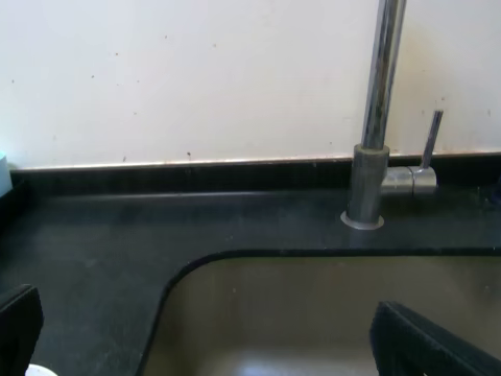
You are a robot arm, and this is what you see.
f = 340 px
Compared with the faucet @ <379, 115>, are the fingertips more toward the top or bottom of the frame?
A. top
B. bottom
B
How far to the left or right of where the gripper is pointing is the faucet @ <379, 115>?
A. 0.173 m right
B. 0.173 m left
A
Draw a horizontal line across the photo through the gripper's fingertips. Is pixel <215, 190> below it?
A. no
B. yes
A
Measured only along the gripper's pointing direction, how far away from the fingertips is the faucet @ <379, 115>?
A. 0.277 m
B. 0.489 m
A
